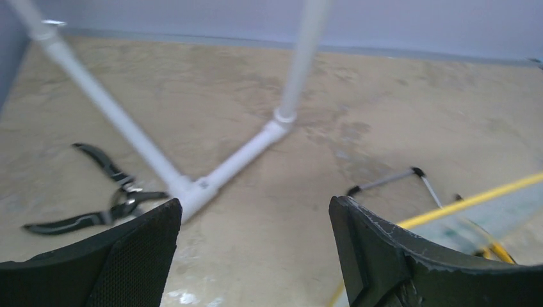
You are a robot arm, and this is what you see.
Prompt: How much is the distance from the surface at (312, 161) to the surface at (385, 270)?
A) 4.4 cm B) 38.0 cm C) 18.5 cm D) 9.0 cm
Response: B

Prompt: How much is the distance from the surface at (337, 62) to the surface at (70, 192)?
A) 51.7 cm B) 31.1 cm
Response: A

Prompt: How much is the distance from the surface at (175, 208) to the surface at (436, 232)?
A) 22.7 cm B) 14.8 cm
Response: A

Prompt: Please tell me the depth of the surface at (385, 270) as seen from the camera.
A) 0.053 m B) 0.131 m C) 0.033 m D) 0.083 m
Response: D

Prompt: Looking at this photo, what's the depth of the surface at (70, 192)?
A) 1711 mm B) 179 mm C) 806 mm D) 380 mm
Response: D

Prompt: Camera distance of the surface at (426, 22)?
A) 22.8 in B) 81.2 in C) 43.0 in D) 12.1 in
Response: A

